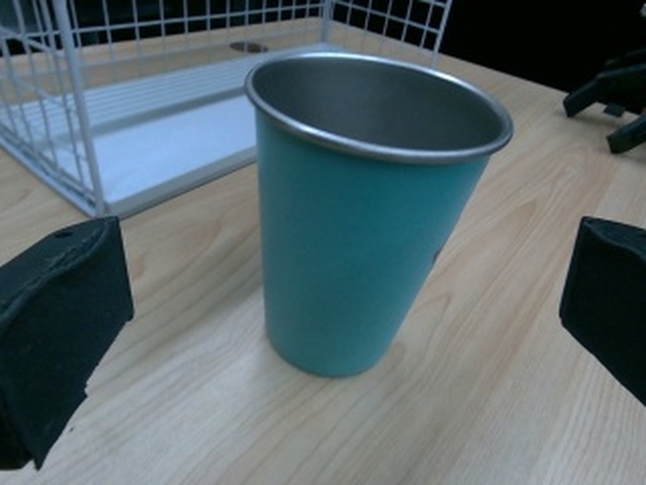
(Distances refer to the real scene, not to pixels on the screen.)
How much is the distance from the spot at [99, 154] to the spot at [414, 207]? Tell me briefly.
Close to 23.0 cm.
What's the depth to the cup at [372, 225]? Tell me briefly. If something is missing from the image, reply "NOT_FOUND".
Roughly 13.2 cm.
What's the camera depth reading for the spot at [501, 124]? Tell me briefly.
13.8 cm from the camera.
